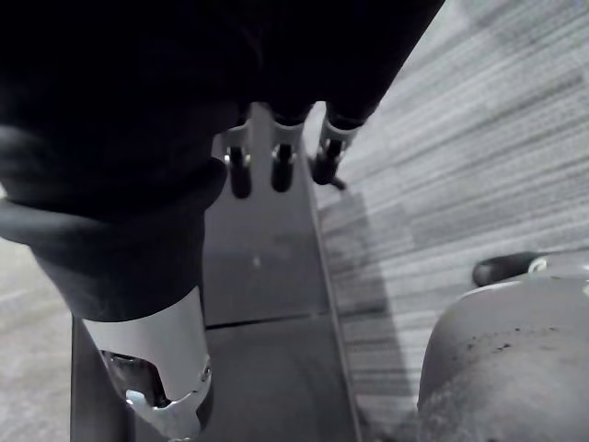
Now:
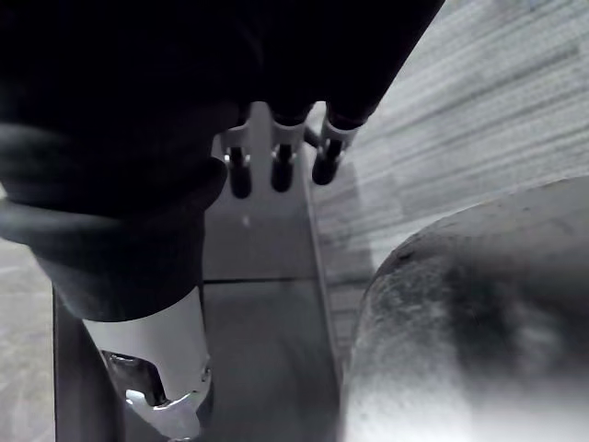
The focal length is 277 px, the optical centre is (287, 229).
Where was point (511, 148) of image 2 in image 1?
[521, 177]
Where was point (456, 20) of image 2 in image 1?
[457, 55]
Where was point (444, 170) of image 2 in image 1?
[453, 199]
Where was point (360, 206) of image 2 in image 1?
[370, 235]
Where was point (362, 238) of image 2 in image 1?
[373, 266]
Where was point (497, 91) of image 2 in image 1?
[502, 121]
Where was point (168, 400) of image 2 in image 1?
on the gripper
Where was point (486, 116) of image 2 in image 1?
[493, 145]
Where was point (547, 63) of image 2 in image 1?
[551, 92]
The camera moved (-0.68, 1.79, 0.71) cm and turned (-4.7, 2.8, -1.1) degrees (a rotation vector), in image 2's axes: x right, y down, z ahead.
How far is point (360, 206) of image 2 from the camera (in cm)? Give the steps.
Match in image 1: (370, 235)
Lens distortion: small
Corrected for the turn = (370, 235) rotated by (4.7, -2.8, 1.1) degrees = (356, 214)
Shift in y = 214 - 206 = 8 px, too small to triangulate
Depth: about 68.2 cm
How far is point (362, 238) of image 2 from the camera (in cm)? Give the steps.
Match in image 1: (373, 266)
Lens distortion: small
Corrected for the turn = (373, 266) rotated by (4.7, -2.8, 1.1) degrees = (357, 244)
Shift in y = 244 - 238 = 6 px, too small to triangulate
Depth: about 67.3 cm
